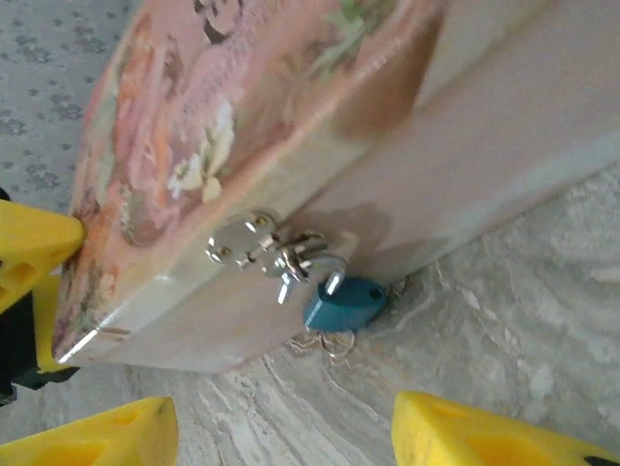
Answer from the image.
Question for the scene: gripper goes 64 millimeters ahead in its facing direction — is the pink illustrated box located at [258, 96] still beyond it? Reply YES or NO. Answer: NO.
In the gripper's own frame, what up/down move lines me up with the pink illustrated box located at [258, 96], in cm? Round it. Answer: 6 centimeters up.
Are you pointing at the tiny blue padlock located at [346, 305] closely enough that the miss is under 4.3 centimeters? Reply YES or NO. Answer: YES.
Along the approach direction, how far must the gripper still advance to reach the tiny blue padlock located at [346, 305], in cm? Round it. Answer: Approx. 5 centimeters.
